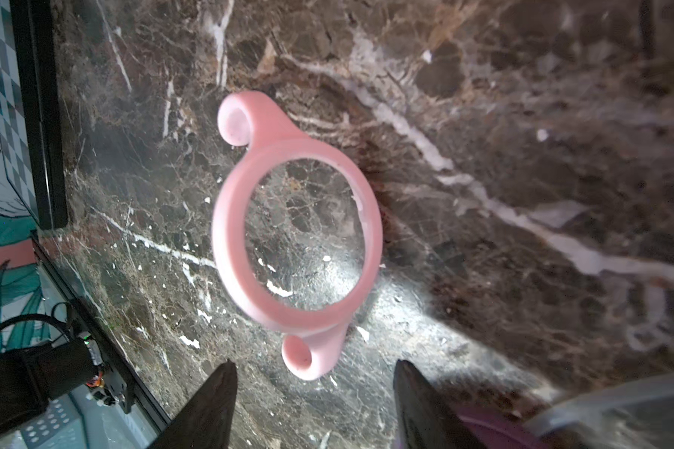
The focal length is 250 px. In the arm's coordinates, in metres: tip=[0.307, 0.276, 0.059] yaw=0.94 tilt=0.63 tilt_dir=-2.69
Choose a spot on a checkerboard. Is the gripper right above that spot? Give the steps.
Checkerboard: at (11, 96)
Going straight down, the gripper lands at: (334, 349)
Offset right in the picture ~ -0.415 m
Offset up in the picture ~ 0.155 m
Picture right, in the arm's axes = (cos(yaw), sin(yaw)) = (cos(0.94), sin(0.94)) = (0.590, 0.808)
Picture up, in the arm's axes = (-sin(yaw), cos(yaw)) = (-0.808, 0.590)
Move = offset right * picture right + offset up * picture up = -0.415 * (0.590, 0.808) + 0.155 * (-0.808, 0.590) = (-0.370, -0.244) m
Target = tip + move = (0.307, 0.276) + (-0.370, -0.244) = (-0.063, 0.032) m
Length of the move = sqrt((-0.370)**2 + (-0.244)**2) = 0.443 m
Lined up (within 0.02 m)? 0.443 >= 0.02, so no
